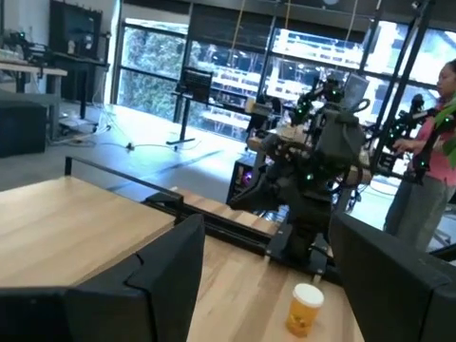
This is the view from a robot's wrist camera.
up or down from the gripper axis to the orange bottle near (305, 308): Down.
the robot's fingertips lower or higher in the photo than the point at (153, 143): Lower.
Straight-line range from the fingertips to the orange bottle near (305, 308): 15.5in.
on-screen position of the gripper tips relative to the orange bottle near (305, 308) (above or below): Above.
